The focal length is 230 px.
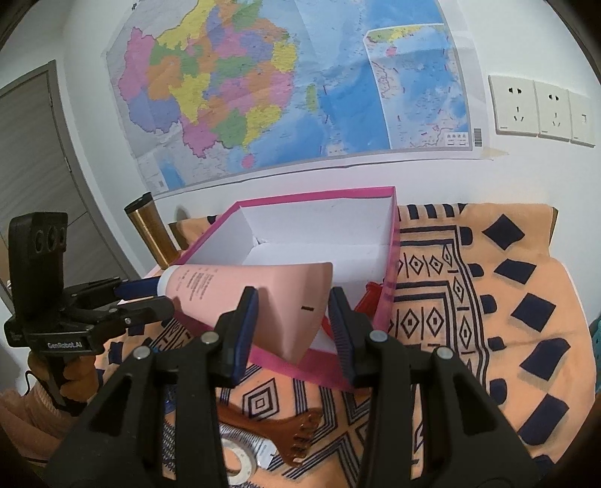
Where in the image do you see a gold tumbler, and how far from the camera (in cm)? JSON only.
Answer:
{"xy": [150, 233], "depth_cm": 50.7}

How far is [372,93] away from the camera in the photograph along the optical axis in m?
0.274

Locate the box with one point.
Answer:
(391,263)

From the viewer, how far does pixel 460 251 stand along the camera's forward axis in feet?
0.956

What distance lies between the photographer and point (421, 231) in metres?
0.317

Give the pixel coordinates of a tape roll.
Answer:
(237,458)

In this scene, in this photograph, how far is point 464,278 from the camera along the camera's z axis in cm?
25.4

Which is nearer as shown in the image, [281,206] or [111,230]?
[281,206]

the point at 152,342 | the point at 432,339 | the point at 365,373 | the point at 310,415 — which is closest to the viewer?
the point at 365,373

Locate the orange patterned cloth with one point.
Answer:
[488,300]

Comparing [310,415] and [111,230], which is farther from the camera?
[111,230]

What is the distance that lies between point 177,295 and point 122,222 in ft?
4.265

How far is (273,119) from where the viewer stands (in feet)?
1.215

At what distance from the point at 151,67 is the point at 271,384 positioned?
72.2cm

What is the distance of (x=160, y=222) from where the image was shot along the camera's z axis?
1.739ft

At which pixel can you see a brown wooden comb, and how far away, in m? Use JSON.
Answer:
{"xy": [286, 432], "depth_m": 0.169}

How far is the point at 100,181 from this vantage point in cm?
98.6

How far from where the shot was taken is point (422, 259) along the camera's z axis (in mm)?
316

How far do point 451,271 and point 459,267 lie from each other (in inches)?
0.70

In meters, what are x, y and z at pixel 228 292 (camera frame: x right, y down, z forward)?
(-0.040, 0.036, 0.139)

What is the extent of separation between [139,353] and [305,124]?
0.377 m

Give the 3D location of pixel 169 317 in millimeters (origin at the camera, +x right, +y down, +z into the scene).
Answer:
(-93, 62, 150)
